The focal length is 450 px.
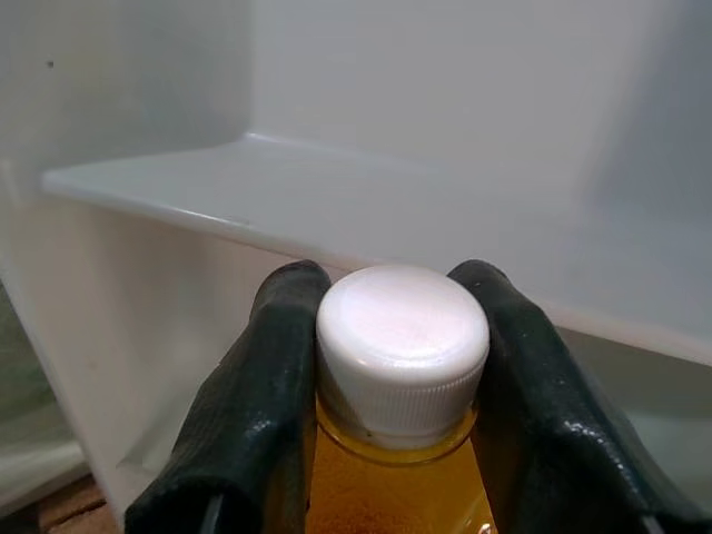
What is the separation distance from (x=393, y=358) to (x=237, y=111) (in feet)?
0.55

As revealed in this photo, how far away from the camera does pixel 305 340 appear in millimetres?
68

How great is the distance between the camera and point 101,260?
0.23 m

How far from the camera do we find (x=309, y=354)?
6.8 cm

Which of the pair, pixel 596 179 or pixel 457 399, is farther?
pixel 596 179

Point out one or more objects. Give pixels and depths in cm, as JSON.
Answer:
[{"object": "white cap", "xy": [402, 348], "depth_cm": 6.7}]

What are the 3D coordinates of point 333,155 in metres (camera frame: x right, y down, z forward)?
(-0.009, -0.046, 0.195)

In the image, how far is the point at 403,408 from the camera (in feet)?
0.22

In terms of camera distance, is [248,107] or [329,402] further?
[248,107]

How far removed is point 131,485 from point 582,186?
31.9 cm

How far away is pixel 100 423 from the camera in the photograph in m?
0.28

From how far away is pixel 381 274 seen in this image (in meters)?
0.08

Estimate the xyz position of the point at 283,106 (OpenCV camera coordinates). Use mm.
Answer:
(-31, -67, 196)

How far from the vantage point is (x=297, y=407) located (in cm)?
5.8

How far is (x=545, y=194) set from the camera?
0.586 feet

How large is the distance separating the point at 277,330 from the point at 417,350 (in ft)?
0.07

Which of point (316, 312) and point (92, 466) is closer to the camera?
point (316, 312)
